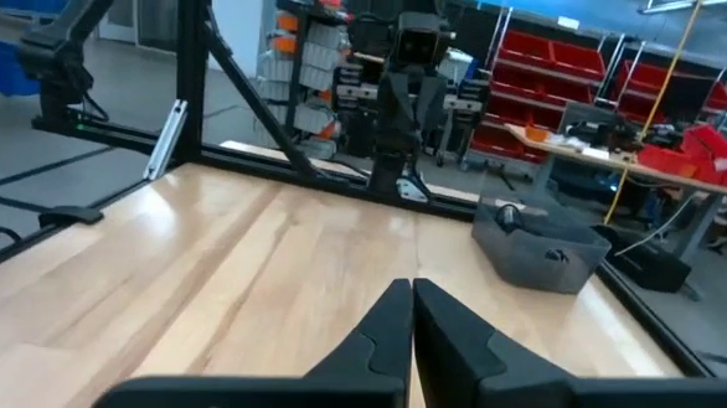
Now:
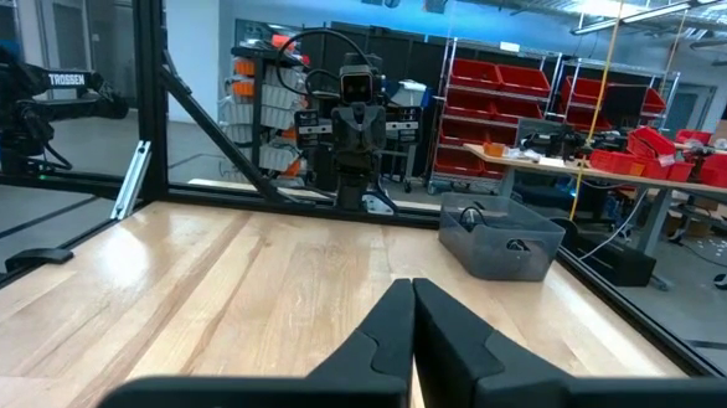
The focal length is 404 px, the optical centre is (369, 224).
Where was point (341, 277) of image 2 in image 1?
[368, 267]
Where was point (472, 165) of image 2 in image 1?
[509, 146]
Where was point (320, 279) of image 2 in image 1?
[346, 268]
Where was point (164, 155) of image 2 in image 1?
[200, 115]
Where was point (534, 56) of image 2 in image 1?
[593, 35]
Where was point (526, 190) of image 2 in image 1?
[564, 179]
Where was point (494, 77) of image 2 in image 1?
[546, 54]
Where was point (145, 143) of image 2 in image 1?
[182, 102]
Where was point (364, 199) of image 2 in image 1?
[398, 182]
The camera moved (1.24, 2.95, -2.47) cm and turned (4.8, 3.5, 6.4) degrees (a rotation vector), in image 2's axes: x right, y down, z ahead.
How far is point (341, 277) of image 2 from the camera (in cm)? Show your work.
In image 1: (368, 267)
Lens distortion: small
Without the rotation = (368, 267) rotated by (-4.8, -3.5, -6.4) degrees = (350, 303)
Parallax in y = 303 − 277 = 26 px
Pixels from centre = 303 − 224 = 79 px
Depth = (focal length × move down − pixels from centre × move ahead) ÷ parallax = (404 × 2.95 − 79 × (-2.47)) ÷ 26 = (1191.8 − (-195.13)) ÷ 26 = 1386.93 ÷ 26 = 53.3 cm
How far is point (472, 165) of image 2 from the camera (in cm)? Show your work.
In image 1: (509, 146)
Lens distortion: small
Without the rotation = (509, 146) rotated by (-4.8, -3.5, -6.4) degrees = (473, 168)
Parallax in y = 168 − 165 = 3 px, too small to triangulate
Depth by eye ≈ 419.4 cm
